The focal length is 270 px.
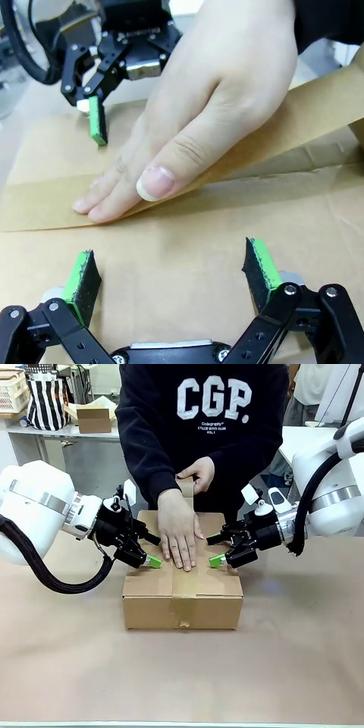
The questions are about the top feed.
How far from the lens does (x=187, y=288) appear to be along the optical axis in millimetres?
133

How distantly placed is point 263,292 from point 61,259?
0.380ft

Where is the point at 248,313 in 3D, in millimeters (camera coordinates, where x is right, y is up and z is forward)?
(34, -64, 122)

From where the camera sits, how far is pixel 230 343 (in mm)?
113

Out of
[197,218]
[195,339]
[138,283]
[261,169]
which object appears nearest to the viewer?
[195,339]

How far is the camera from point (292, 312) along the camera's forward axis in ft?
0.263

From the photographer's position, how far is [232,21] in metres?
0.124

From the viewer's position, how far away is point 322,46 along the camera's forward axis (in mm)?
2283

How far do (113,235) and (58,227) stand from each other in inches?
1.60

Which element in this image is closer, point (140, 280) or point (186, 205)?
point (140, 280)

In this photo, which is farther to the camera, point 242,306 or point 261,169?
point 261,169

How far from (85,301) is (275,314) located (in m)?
0.077

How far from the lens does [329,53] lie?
217.5cm

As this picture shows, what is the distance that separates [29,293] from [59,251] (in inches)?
1.28

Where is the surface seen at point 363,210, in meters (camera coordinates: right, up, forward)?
(0.120, -0.018, 0.154)

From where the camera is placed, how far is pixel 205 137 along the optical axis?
0.415 feet

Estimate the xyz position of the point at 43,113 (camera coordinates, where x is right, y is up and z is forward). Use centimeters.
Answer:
(-26.8, 13.4, 47.8)

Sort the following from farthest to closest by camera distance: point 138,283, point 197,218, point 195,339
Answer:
point 197,218
point 138,283
point 195,339

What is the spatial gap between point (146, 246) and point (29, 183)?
118mm

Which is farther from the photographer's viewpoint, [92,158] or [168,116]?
[92,158]

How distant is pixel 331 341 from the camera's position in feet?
0.238

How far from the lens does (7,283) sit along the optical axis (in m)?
0.139

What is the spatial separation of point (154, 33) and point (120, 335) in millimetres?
235
